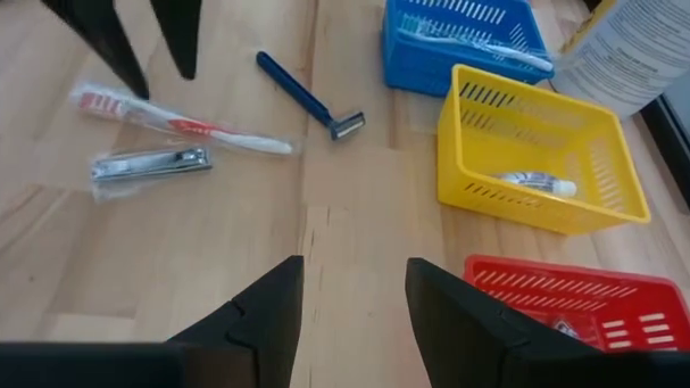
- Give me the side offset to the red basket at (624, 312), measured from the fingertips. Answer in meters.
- 0.199 m to the right
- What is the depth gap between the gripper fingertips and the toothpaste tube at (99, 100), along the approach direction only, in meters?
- about 0.184 m
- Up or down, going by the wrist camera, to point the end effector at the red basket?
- down
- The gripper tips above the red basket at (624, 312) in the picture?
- yes
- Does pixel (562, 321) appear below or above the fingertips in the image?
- below
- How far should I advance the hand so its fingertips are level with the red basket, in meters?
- about 0.120 m
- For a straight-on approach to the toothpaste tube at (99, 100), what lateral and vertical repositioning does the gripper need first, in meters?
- 0.179 m to the left, 0.035 m up
